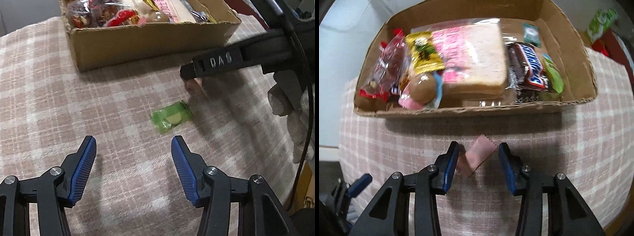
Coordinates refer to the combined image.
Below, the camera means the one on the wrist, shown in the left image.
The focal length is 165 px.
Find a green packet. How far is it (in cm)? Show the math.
Position in the image: (170, 116)
Opposite edges: (166, 106), (175, 126)
Size in the image = sqrt((175 - 166)**2 + (126 - 106)**2) = 22 px
Actual size ~ 2.4 cm
Depth = focal length * actual size / size in the image = 165 * 2.4 / 22 = 18.0 cm
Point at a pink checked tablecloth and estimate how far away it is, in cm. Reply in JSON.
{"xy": [16, 106], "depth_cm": 14.9}
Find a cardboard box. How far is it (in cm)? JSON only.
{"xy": [148, 47], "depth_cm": 18.3}
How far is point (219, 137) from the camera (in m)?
0.173
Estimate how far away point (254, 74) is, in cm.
24.4
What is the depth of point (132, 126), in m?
0.164
